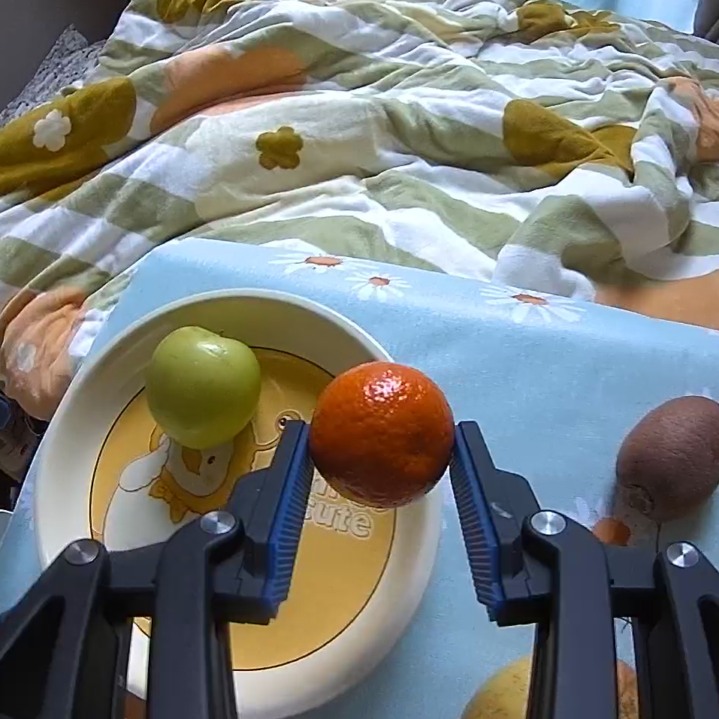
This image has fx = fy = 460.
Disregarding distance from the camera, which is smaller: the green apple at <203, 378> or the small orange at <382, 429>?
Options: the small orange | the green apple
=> the small orange
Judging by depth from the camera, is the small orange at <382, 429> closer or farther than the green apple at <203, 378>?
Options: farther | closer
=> closer
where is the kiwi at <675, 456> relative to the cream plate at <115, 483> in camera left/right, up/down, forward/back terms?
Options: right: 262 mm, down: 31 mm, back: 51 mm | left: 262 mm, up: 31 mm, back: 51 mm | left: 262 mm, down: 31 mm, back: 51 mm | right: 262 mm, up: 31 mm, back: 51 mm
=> right: 262 mm, up: 31 mm, back: 51 mm
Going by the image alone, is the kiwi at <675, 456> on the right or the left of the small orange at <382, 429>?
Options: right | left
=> right
